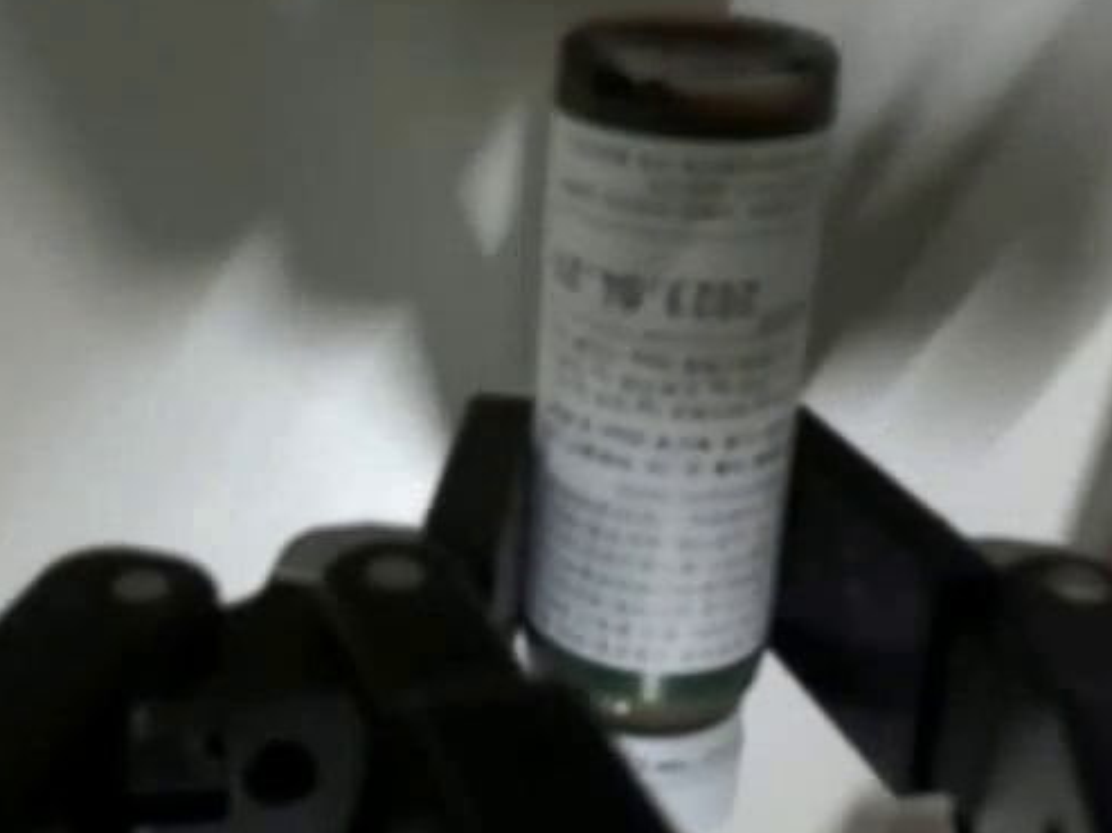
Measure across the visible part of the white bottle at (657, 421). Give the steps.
Actual size ≈ 2.3 cm
Edge pixels: (535, 408), (793, 436)
Size in the image = √((793 − 535)² + (436 − 408)²) = 260 px
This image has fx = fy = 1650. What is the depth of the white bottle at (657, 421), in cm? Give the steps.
Depth = focal length × actual size ÷ size in the image = 1650 × 2.3 ÷ 260 = 14.6 cm
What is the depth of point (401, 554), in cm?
13.0
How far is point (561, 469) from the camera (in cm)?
15.0
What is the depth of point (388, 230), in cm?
17.2
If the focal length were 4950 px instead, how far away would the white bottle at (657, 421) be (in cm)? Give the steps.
Depth = focal length × actual size ÷ size in the image = 4950 × 2.3 ÷ 260 = 43.8 cm
